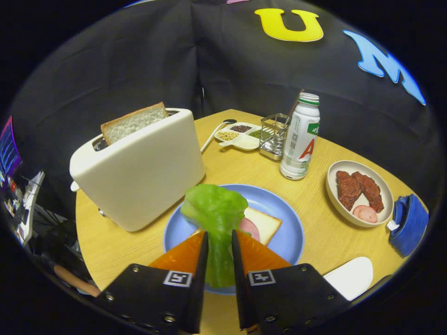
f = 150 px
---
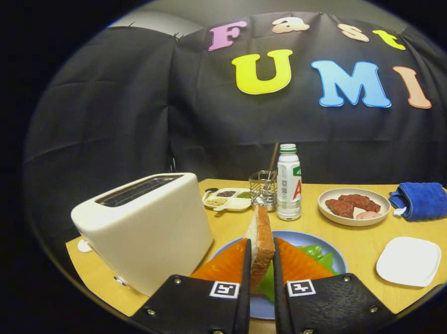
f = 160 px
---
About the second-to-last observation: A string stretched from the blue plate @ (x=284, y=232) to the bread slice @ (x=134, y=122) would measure 31.1 cm.
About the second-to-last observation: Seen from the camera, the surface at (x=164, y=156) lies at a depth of 22.0 cm.
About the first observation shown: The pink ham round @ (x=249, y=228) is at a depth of 18.1 cm.
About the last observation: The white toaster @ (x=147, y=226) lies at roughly 16.5 cm from the camera.
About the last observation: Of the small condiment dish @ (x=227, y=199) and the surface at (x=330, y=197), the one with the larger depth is the small condiment dish @ (x=227, y=199).
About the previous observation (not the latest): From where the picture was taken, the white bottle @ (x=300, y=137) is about 24.9 cm away.
